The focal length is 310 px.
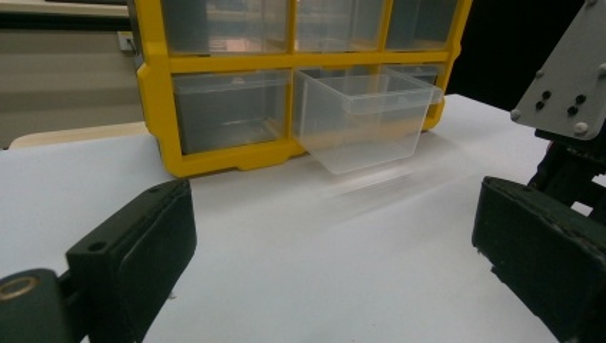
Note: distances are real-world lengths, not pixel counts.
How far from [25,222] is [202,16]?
0.222m

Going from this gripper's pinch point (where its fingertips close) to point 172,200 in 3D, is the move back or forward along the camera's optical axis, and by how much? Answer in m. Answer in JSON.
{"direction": "back", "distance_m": 0.030}

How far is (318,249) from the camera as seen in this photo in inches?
9.61

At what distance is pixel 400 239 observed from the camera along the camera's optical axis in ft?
0.858

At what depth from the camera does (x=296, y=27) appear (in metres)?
0.306

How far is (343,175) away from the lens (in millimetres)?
347

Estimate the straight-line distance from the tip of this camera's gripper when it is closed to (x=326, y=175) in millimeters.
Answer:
233

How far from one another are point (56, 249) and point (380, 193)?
11.06 inches

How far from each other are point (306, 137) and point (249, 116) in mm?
65

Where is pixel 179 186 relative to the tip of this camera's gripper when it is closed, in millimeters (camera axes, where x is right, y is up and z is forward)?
(-46, 2, -24)

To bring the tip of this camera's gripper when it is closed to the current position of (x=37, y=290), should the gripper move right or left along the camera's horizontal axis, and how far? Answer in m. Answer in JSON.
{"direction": "left", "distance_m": 0.057}

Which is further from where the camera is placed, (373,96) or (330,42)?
(330,42)

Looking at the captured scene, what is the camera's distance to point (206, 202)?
0.286 metres

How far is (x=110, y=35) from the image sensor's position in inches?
44.97

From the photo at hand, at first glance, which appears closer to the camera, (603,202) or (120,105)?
(603,202)

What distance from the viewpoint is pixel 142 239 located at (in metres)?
0.068

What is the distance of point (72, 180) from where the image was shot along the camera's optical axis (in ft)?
0.980

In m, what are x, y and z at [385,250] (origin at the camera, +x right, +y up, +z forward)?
(0.067, -0.064, 0.248)

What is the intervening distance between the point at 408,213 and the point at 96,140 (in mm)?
367

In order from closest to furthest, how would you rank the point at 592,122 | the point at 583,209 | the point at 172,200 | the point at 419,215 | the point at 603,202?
the point at 172,200, the point at 592,122, the point at 603,202, the point at 419,215, the point at 583,209

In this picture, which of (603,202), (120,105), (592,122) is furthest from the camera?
(120,105)

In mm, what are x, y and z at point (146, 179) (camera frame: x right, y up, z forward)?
(-157, -9, 312)

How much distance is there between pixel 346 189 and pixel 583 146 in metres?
0.188

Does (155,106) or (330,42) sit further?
(330,42)

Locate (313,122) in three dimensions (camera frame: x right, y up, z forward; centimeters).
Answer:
(1.2, 4.9, 31.0)

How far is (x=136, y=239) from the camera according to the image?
0.067m

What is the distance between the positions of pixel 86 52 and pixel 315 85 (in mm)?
1214
